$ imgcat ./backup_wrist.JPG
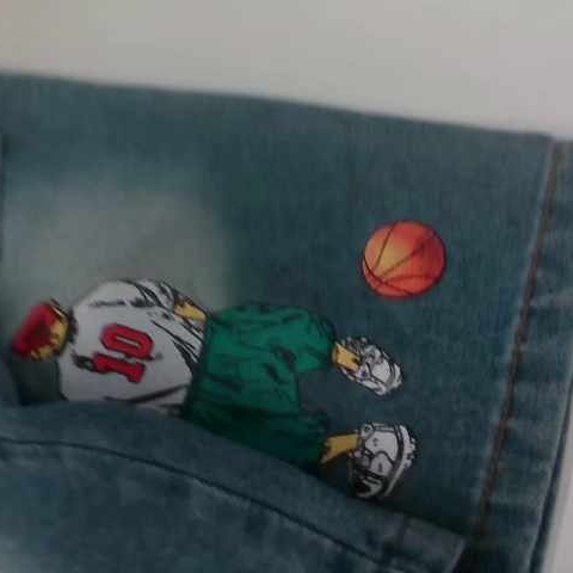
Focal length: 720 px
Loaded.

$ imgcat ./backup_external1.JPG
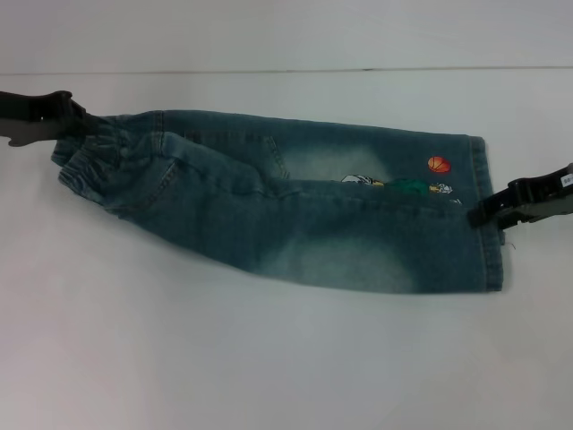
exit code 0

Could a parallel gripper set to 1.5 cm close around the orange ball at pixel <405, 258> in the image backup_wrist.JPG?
nope
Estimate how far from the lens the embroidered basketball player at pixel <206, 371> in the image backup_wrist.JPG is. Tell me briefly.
Roughly 26.9 cm.
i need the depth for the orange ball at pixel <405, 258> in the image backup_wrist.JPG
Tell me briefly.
Somewhere near 24.5 cm.
